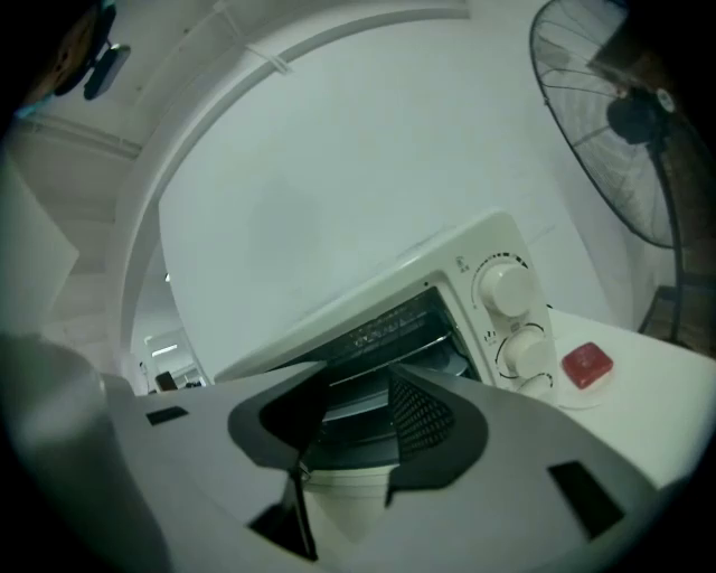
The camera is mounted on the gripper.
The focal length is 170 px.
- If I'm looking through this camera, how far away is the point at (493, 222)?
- 101 millimetres.
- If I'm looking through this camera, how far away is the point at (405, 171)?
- 368 millimetres.
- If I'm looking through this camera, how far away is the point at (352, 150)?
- 386 millimetres.
